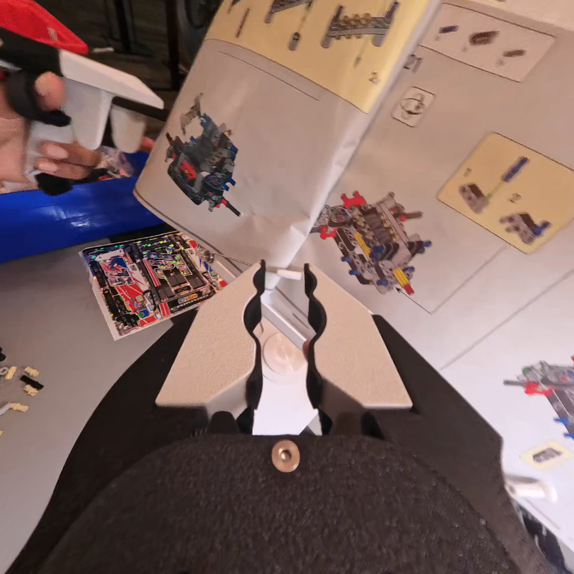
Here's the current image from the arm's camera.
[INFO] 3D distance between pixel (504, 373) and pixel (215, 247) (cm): 20.8
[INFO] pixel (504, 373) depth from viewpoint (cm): 13.4
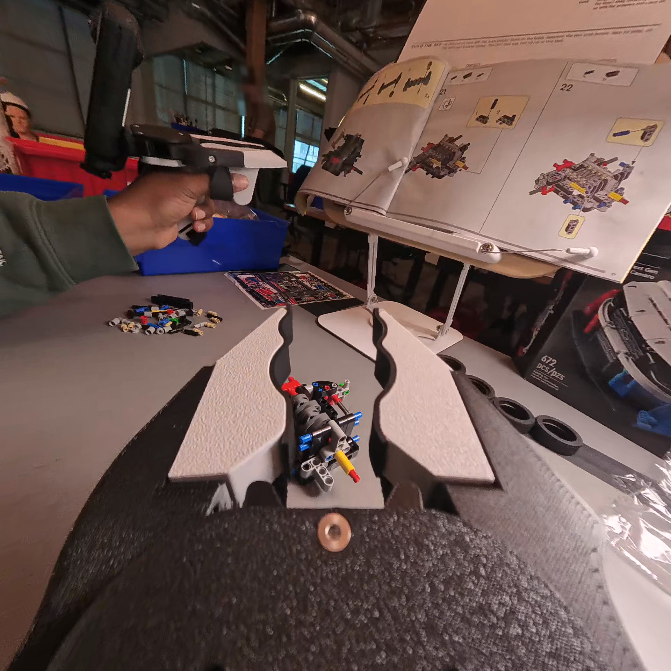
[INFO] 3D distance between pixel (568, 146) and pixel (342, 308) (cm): 34.5
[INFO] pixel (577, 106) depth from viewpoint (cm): 27.9
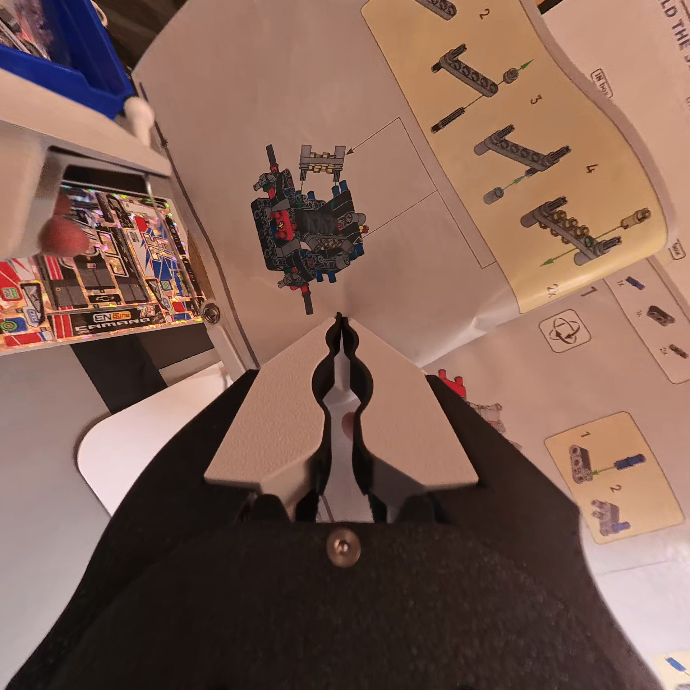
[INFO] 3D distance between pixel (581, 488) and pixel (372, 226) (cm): 16.1
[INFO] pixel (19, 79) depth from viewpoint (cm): 9.2
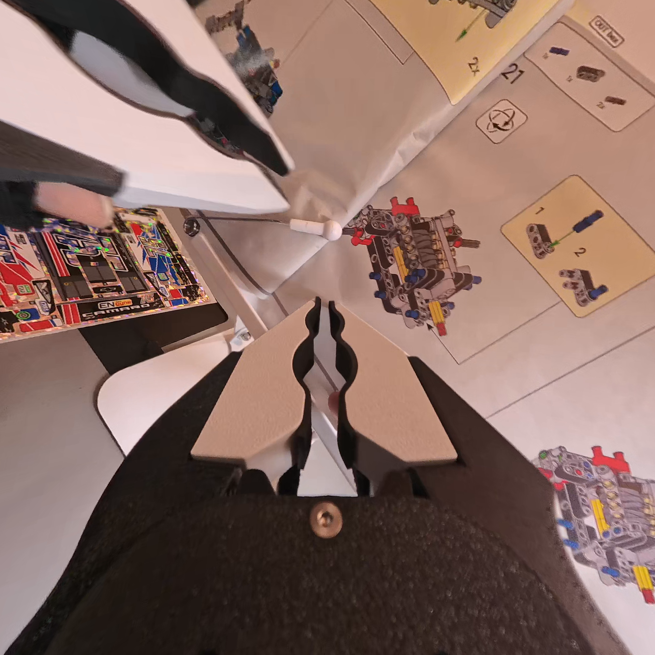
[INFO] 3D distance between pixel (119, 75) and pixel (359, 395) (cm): 13.1
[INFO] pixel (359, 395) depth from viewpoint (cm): 8.0
